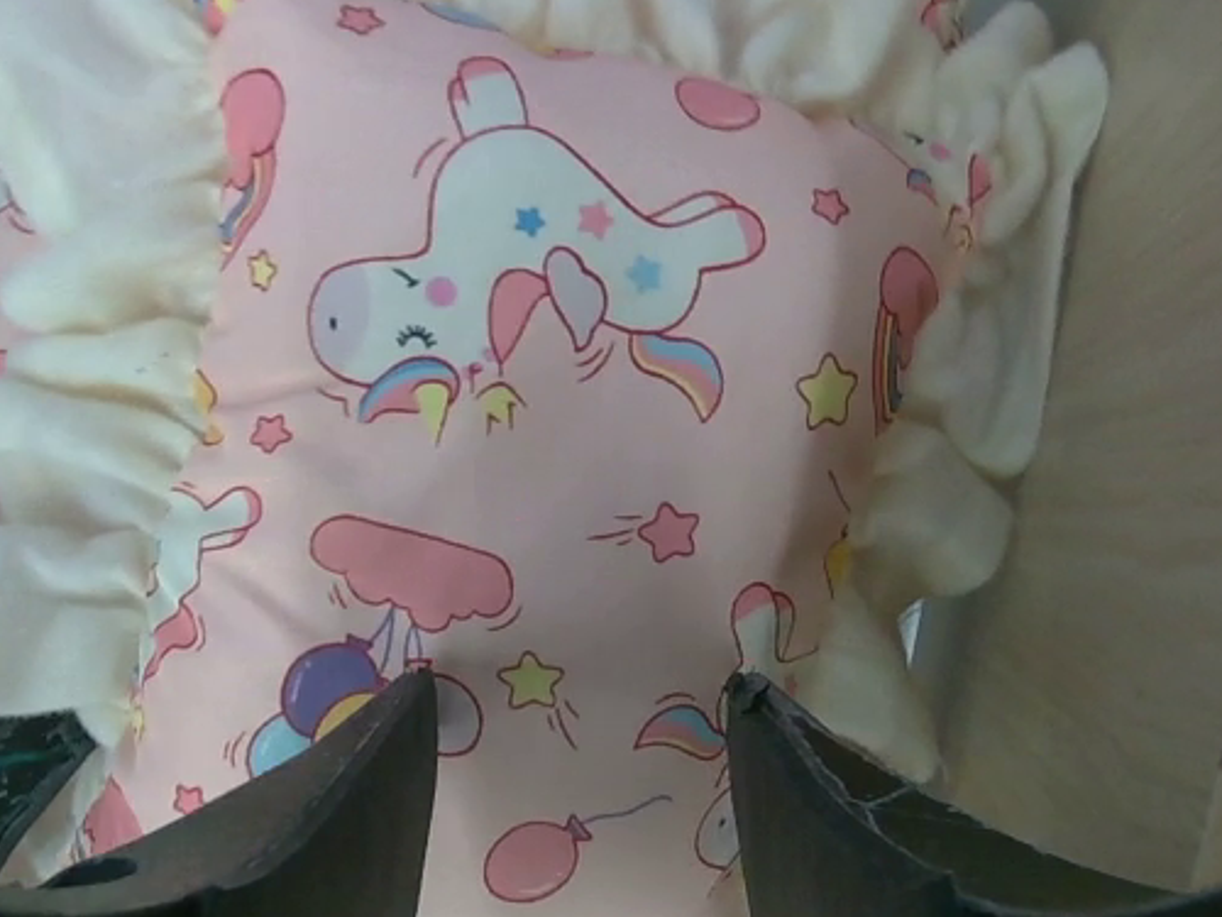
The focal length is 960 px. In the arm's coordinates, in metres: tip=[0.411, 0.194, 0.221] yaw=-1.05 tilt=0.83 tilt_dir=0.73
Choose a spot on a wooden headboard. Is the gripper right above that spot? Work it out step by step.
Wooden headboard: at (1157, 688)
Spot straight below the gripper: (586, 687)
Error right in the image ~ 0.074 m
Error up in the image ~ 0.008 m
Image right, in the arm's axes = (cos(yaw), sin(yaw)) = (cos(-1.05), sin(-1.05)) = (0.498, -0.867)
Image up, in the arm's axes = (-sin(yaw), cos(yaw)) = (0.867, 0.498)
Move = error right * image right + error up * image up = 0.074 * (0.498, -0.867) + 0.008 * (0.867, 0.498) = (0.044, -0.060) m
Target = tip + move = (0.411, 0.194) + (0.044, -0.060) = (0.455, 0.134) m
Distance to move = sqrt(0.044**2 + (-0.060)**2) = 0.074 m
Lined up (within 0.02 m)? 0.074 >= 0.02, so no
